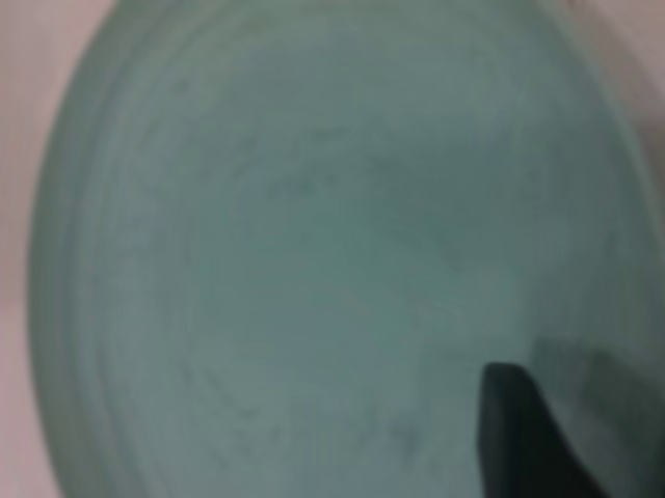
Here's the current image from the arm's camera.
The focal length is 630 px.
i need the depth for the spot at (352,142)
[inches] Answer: About 6.0 inches from the camera.
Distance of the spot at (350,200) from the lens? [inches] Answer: Depth: 6.0 inches.
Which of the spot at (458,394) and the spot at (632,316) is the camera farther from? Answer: My answer is the spot at (458,394).
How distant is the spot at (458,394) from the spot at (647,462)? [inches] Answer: Estimated: 1.5 inches.
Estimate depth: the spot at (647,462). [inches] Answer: Maybe 4.7 inches.
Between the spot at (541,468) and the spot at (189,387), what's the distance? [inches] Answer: Somewhere around 4.8 inches.
